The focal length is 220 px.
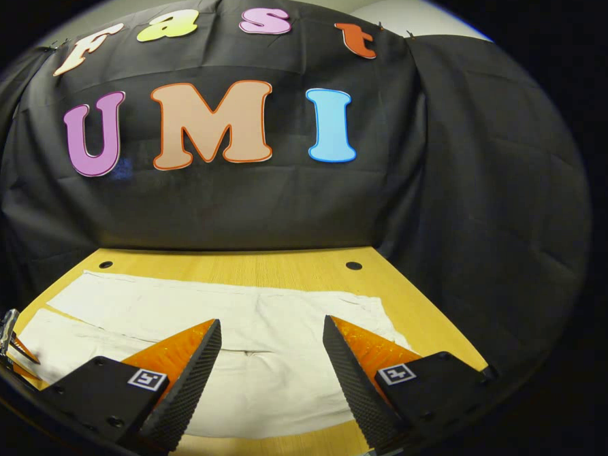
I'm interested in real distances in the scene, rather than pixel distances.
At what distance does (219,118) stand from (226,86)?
0.425 feet

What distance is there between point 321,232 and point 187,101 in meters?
0.649

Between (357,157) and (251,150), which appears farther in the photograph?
(357,157)

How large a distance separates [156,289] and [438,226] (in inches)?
39.46

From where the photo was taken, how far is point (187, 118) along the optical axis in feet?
1.589

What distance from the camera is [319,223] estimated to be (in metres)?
0.741

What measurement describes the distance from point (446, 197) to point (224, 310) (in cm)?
88.0

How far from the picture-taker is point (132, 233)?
575 mm

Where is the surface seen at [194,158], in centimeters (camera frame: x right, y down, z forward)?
(-30.8, -23.1, 54.4)

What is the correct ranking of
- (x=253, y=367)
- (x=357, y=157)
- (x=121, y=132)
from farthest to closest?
(x=357, y=157) > (x=121, y=132) > (x=253, y=367)

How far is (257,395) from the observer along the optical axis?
0.729ft

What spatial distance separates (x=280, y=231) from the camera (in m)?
0.717

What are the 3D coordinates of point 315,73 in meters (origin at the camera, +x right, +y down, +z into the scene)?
(0.070, -0.600, 0.572)

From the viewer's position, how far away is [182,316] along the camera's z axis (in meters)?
0.365

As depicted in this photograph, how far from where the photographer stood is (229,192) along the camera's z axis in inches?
24.47

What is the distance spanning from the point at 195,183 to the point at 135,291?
39.0cm

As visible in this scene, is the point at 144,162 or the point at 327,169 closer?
the point at 144,162

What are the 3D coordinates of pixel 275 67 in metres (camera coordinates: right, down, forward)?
(-0.061, -0.588, 0.521)

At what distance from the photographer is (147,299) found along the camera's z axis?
0.389 meters

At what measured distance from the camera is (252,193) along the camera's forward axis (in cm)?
64.4

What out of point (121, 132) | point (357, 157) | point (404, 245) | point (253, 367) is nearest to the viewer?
point (253, 367)

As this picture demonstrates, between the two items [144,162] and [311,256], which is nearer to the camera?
[144,162]

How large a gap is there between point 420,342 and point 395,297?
0.178 metres
